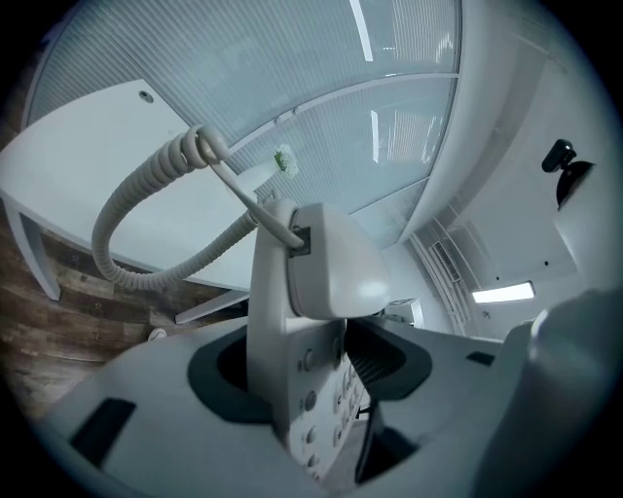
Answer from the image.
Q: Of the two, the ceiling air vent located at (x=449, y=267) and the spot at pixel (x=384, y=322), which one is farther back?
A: The ceiling air vent located at (x=449, y=267)
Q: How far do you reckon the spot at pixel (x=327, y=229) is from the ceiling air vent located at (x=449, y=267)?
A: 3.954 meters
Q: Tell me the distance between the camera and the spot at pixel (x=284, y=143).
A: 0.661 meters
